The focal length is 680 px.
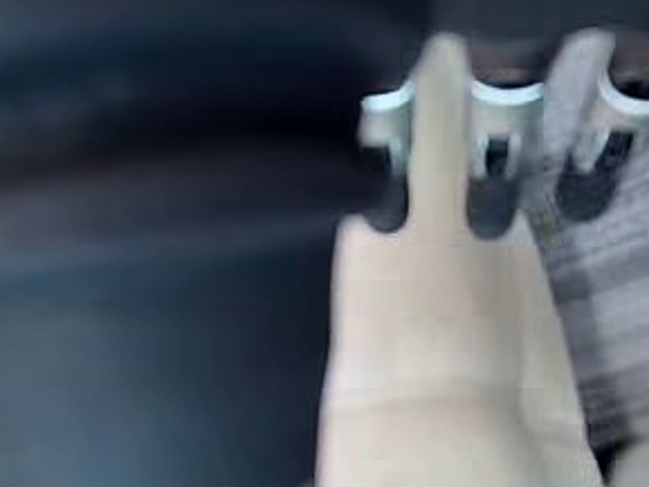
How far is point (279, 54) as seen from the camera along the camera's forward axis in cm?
5.3

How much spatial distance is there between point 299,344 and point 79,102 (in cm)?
2.4

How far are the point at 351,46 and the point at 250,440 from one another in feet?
0.107

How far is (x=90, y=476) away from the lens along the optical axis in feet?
0.173

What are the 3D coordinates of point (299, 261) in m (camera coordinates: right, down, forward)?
(-0.002, 0.002, 0.055)

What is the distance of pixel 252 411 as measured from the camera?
0.055 m

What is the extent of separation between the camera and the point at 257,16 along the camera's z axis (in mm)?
51

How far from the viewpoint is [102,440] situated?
5.3 centimetres

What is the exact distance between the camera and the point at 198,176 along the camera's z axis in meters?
0.050

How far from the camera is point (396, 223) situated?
16.5 cm

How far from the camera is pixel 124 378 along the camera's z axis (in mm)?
52

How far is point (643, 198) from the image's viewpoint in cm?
58.0

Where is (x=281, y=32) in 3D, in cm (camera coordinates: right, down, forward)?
(-0.3, -1.4, 5.2)

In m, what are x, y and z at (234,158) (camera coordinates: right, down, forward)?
(-0.006, -0.006, 0.051)
